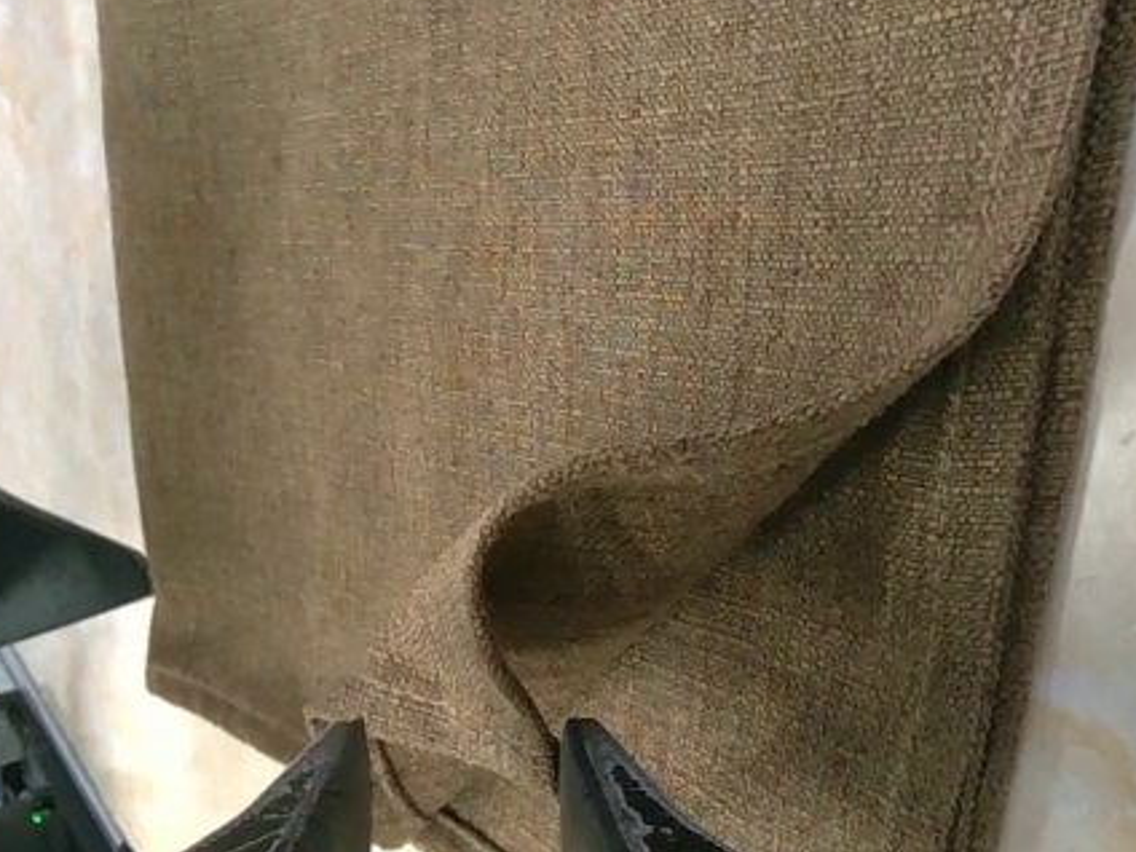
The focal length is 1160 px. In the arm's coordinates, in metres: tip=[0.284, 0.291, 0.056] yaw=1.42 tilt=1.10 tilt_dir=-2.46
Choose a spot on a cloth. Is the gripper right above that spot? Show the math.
Cloth: at (617, 218)
Going straight down, the gripper lands at: (531, 730)
Error right in the image ≈ -0.017 m, ignoring height (the point only appears right of the landing spot because of the viewpoint)
Error up in the image ≈ 0.068 m
Image right, in the arm's axes = (cos(yaw), sin(yaw)) = (cos(1.42), sin(1.42)) = (0.150, 0.989)
Image up, in the arm's axes = (-sin(yaw), cos(yaw)) = (-0.989, 0.150)
Move = error right · image right + error up · image up = -0.017 · (0.150, 0.989) + 0.068 · (-0.989, 0.150) = (-0.070, -0.007) m
Goal = tip + move = (0.284, 0.291) + (-0.070, -0.007) = (0.214, 0.284) m
Length of the move = √((-0.070)² + (-0.007)²) = 0.070 m
Lined up (within 0.02 m)? 0.070 ≥ 0.02, so no
